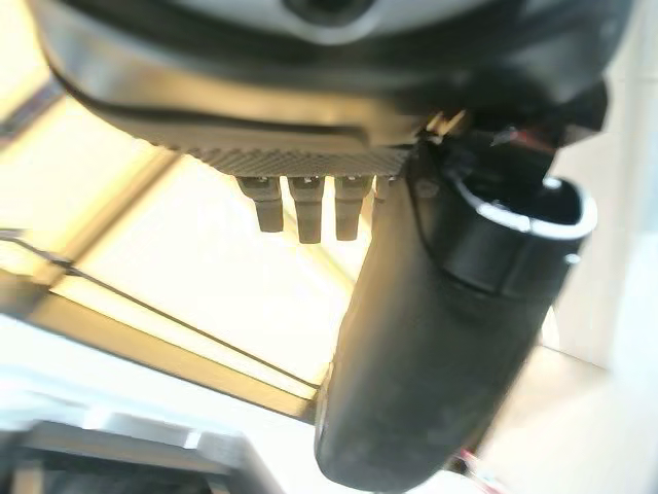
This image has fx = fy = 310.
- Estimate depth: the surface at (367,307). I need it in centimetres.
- The camera is 7 centimetres from the surface at (367,307).
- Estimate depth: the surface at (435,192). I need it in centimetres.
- The camera is 5 centimetres from the surface at (435,192).
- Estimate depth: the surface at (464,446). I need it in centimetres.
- The camera is 7 centimetres from the surface at (464,446).
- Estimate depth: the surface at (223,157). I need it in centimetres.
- The camera is 7 centimetres from the surface at (223,157).
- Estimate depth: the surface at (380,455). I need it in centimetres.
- The camera is 8 centimetres from the surface at (380,455).
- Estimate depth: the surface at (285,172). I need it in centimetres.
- The camera is 8 centimetres from the surface at (285,172).
